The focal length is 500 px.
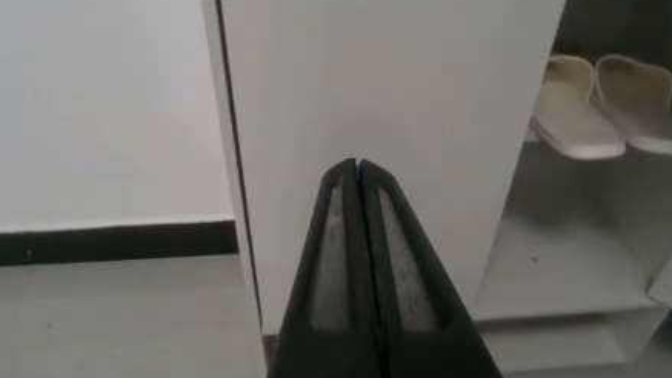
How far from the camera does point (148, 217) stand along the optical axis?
2.324 feet

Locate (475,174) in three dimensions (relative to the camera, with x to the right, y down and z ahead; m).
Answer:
(0.109, -0.011, 0.404)

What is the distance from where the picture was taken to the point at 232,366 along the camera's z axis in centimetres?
62.3

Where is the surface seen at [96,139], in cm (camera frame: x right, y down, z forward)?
(-30.1, -6.3, 62.6)

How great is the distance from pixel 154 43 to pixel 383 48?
13.30 inches

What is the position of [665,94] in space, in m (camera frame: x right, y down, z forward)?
(0.305, -0.088, 0.484)

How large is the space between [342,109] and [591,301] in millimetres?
380

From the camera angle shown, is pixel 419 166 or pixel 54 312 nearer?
pixel 419 166

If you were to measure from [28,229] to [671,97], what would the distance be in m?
0.787

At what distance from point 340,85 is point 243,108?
66 mm

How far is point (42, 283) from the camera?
71.5cm

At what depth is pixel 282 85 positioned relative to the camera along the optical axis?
0.332 m

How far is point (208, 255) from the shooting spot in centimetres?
76.0

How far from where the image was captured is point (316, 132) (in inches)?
14.13

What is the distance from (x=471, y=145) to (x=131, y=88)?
40.7 centimetres

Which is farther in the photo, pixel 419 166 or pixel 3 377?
pixel 3 377

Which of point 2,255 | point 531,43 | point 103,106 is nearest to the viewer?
point 531,43

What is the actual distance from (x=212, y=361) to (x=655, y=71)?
57.7cm

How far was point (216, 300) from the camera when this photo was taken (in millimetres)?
700

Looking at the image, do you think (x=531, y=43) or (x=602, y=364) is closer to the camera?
(x=531, y=43)

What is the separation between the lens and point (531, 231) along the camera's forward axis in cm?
63.5

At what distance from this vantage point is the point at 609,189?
2.116 ft

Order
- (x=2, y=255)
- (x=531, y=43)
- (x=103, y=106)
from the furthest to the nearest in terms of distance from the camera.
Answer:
1. (x=2, y=255)
2. (x=103, y=106)
3. (x=531, y=43)
